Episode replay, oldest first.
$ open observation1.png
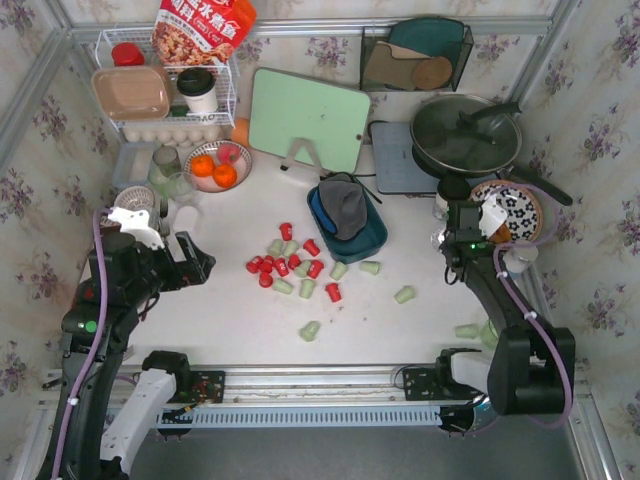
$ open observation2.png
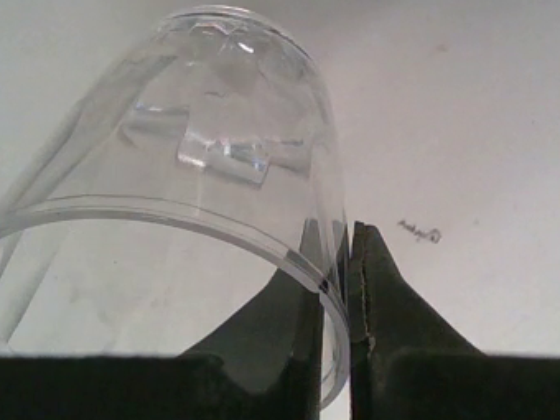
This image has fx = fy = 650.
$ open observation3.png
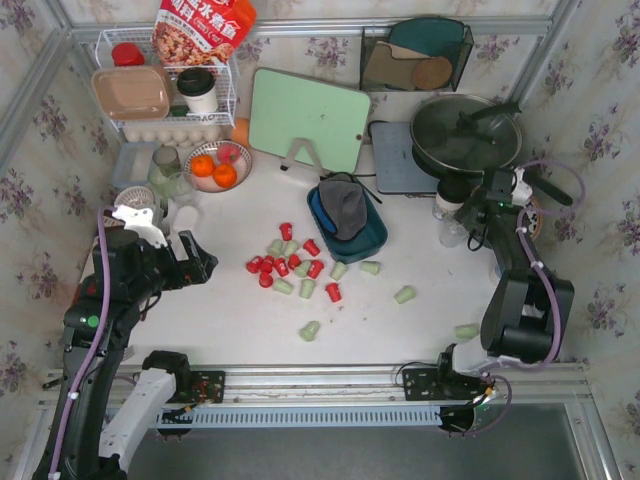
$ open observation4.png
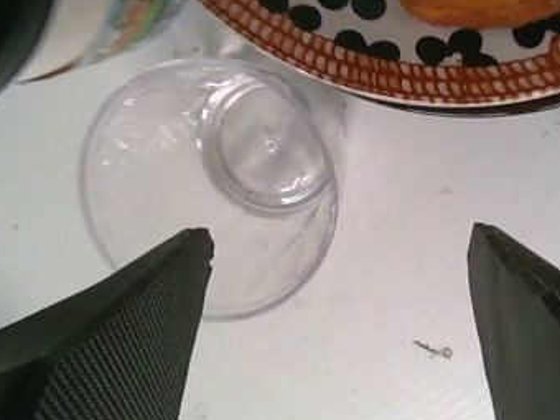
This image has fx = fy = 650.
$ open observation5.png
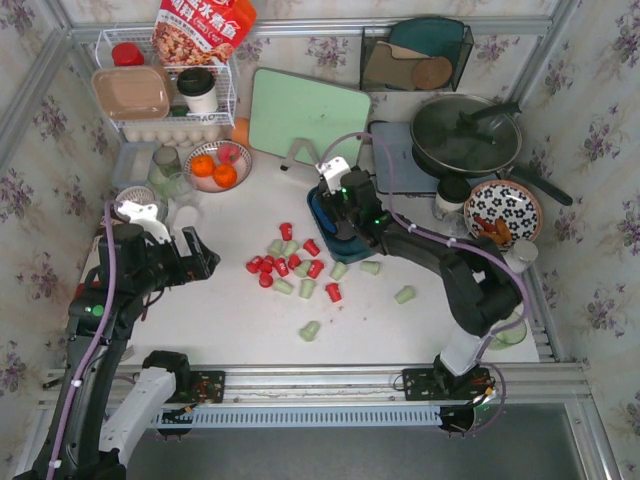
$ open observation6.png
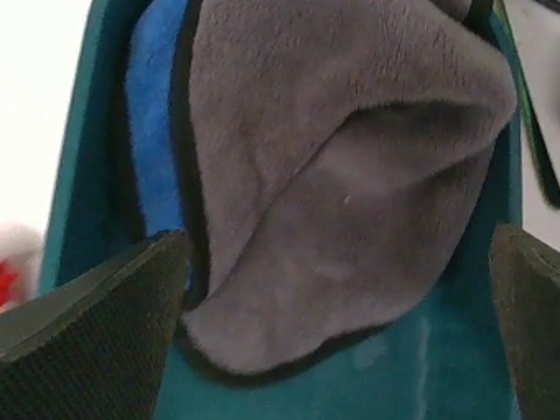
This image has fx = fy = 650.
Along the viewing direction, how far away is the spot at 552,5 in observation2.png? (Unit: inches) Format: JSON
{"estimate_in": 8.4}
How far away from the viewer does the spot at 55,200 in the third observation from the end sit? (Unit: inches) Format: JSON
{"estimate_in": 11.1}
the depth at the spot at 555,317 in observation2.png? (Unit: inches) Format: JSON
{"estimate_in": 8.8}
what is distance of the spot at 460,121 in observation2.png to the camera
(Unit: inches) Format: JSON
{"estimate_in": 8.8}
